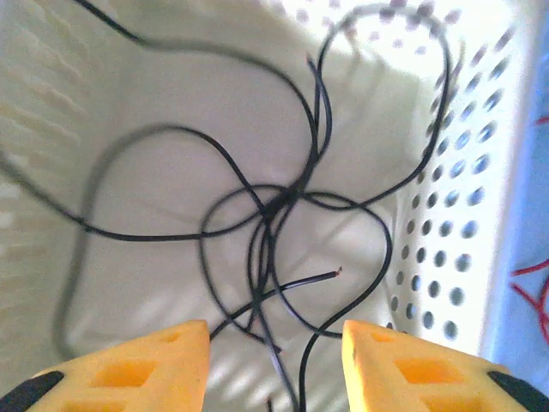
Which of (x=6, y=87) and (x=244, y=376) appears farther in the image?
(x=244, y=376)

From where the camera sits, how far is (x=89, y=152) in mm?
192

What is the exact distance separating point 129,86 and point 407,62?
6.81 inches

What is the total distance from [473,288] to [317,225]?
0.300 ft

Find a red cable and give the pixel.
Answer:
(527,298)

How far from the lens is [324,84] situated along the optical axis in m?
0.213

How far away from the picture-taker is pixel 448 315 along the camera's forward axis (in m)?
0.152

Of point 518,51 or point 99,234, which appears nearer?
point 518,51

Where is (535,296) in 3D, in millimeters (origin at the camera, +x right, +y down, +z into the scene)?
(174, 58, 223)

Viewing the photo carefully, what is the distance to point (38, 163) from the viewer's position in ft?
0.502

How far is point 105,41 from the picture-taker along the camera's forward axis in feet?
0.604

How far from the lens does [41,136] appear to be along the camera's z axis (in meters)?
0.152

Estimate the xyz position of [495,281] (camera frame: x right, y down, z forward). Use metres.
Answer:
(0.088, 0.029, 0.134)

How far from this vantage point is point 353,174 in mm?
212

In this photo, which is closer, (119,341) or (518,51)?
(518,51)

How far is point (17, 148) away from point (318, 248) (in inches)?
6.23

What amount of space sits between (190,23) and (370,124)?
0.128m

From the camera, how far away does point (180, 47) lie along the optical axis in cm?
20.6
